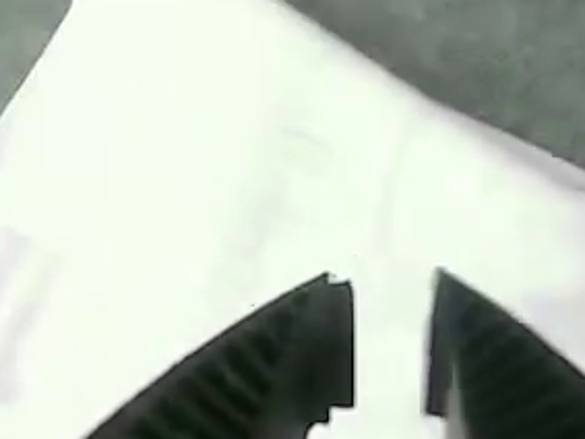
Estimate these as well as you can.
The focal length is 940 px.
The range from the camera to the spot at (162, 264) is 27.0 centimeters.
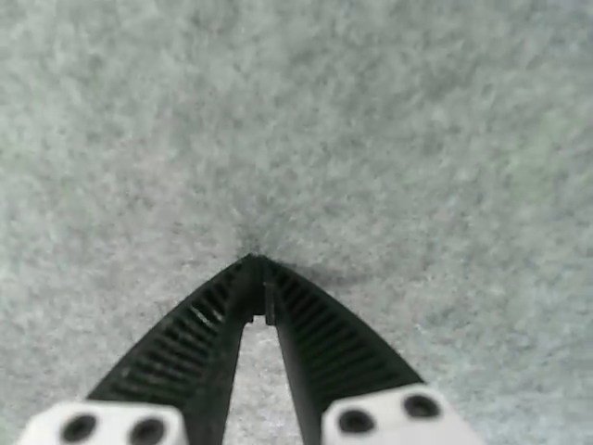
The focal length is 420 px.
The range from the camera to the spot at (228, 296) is 11.1 centimeters.
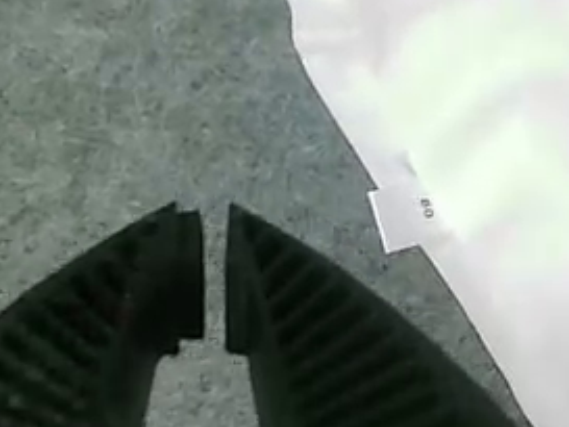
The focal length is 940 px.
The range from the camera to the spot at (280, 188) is 22.8 centimeters.
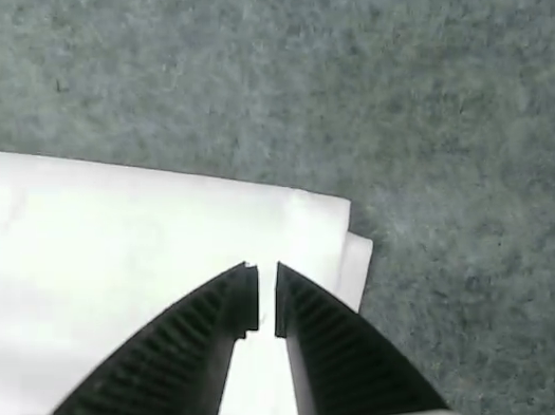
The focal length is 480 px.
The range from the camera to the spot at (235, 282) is 11.6 centimeters.
